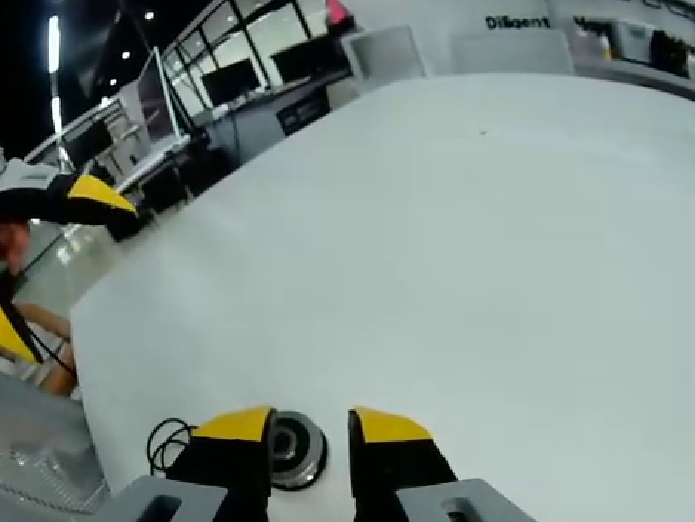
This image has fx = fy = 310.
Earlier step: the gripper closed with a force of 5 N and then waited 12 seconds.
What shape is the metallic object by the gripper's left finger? Round, like a disc
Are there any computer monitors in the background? Yes, there are.
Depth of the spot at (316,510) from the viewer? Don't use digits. Five inches.
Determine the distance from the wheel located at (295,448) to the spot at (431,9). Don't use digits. Ninety-two inches.
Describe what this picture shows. A gripper with yellow-tipped black fingers is over a white table with a round metallic object and a thin black loop near it, in a room with desks and monitors.
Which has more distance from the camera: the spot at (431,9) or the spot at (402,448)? The spot at (431,9).
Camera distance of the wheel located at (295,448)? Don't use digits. Five inches.
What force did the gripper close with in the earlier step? It closed with a force of 5 N.
